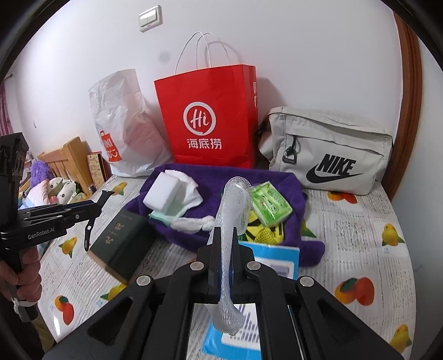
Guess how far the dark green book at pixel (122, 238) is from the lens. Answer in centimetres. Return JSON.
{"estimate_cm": 23.6}
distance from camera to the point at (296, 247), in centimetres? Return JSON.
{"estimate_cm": 20.4}
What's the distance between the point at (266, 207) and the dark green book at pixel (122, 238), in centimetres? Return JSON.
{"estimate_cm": 24.7}
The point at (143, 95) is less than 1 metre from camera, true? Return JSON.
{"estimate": true}
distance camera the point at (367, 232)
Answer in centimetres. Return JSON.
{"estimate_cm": 25.2}
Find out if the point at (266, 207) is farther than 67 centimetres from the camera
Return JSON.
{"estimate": false}
